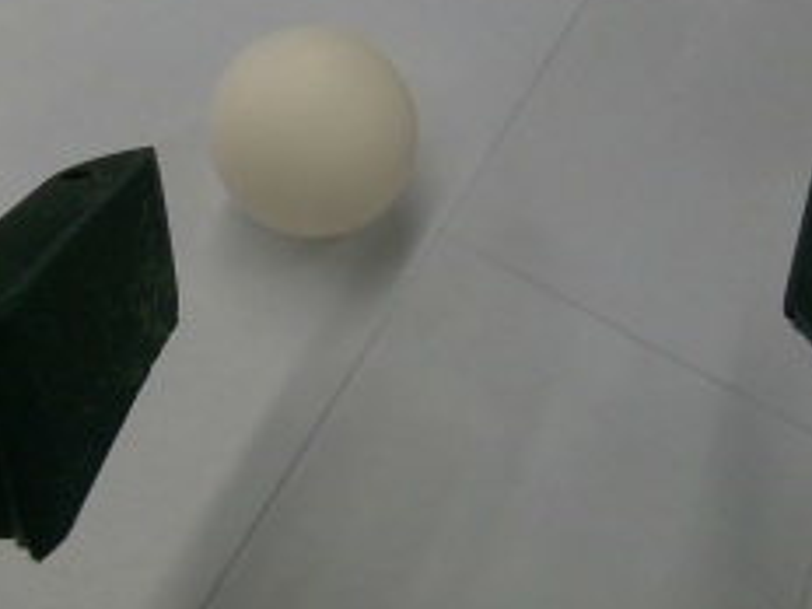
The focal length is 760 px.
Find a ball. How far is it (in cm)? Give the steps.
Location: (316, 131)
Edge pixels: (313, 26), (313, 236)
Apparent span = 236 - 26 = 210 px
Actual span: about 3.8 cm
Depth = focal length * actual span / apparent span = 760 * 3.8 / 210 = 13.8 cm
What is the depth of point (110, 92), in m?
0.172
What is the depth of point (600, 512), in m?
0.138
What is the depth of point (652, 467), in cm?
14.3
